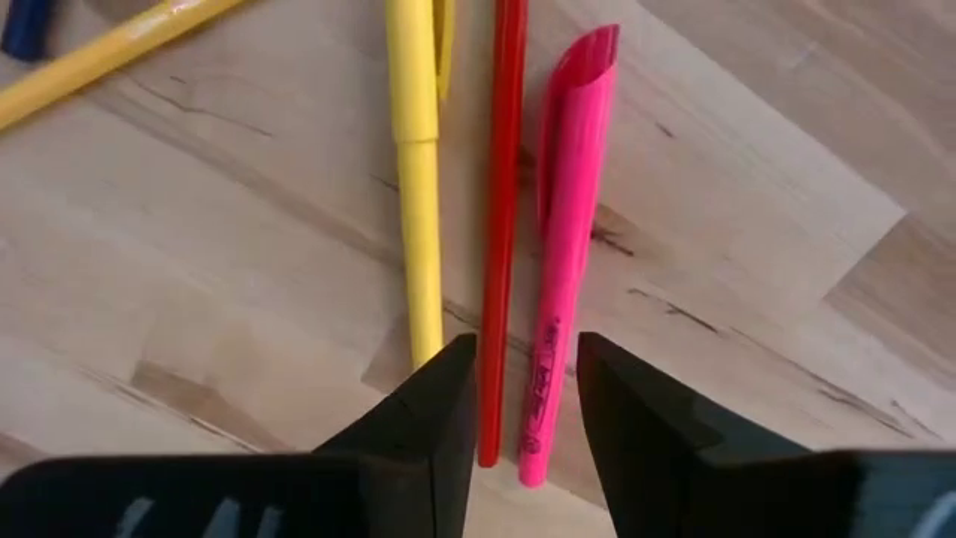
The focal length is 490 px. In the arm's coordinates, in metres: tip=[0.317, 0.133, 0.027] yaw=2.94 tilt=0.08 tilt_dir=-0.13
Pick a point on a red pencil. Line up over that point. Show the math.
Red pencil: at (493, 335)
Going straight down, the gripper lands at: (532, 295)
Offset right in the picture ≈ -0.011 m
Offset up in the picture ≈ -0.015 m
Picture right, in the arm's axes = (cos(yaw), sin(yaw)) = (cos(2.94), sin(2.94)) = (-0.980, 0.200)
Picture up, in the arm's axes = (-sin(yaw), cos(yaw)) = (-0.200, -0.980)
Move = offset right × picture right + offset up × picture up = -0.011 × (-0.980, 0.200) + (-0.015) × (-0.200, -0.980) = (0.014, 0.012) m
Goal = tip + move = (0.317, 0.133) + (0.014, 0.012) = (0.331, 0.145) m
Distance to move = √(0.014² + 0.012²) = 0.018 m
Lined up to begin with (within 0.02 m)? 0.018 < 0.02, so yes
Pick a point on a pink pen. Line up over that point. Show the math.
Pink pen: at (578, 96)
Going straight down, the gripper lands at: (532, 295)
Offset right in the picture ≈ 0.008 m
Offset up in the picture ≈ 0.054 m
Picture right, in the arm's axes = (cos(yaw), sin(yaw)) = (cos(2.94), sin(2.94)) = (-0.980, 0.200)
Picture up, in the arm's axes = (-sin(yaw), cos(yaw)) = (-0.200, -0.980)
Move = offset right × picture right + offset up × picture up = 0.008 × (-0.980, 0.200) + 0.054 × (-0.200, -0.980) = (-0.019, -0.051) m
Goal = tip + move = (0.317, 0.133) + (-0.019, -0.051) = (0.298, 0.082) m
Distance to move = √((-0.019)² + (-0.051)²) = 0.054 m
Lined up to begin with (within 0.02 m)? 0.054 ≥ 0.02, so no
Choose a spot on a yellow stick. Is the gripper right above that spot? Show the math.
Yellow stick: at (27, 103)
Going straight down, the gripper lands at: (532, 295)
Offset right in the picture ≈ -0.132 m
Offset up in the picture ≈ 0.052 m
Picture right, in the arm's axes = (cos(yaw), sin(yaw)) = (cos(2.94), sin(2.94)) = (-0.980, 0.200)
Picture up, in the arm's axes = (-sin(yaw), cos(yaw)) = (-0.200, -0.980)
Move = offset right × picture right + offset up × picture up = -0.132 × (-0.980, 0.200) + 0.052 × (-0.200, -0.980) = (0.119, -0.077) m
Goal = tip + move = (0.317, 0.133) + (0.119, -0.077) = (0.436, 0.056) m
Distance to move = √(0.119² + (-0.077)²) = 0.142 m
Lined up (within 0.02 m)? 0.142 ≥ 0.02, so no
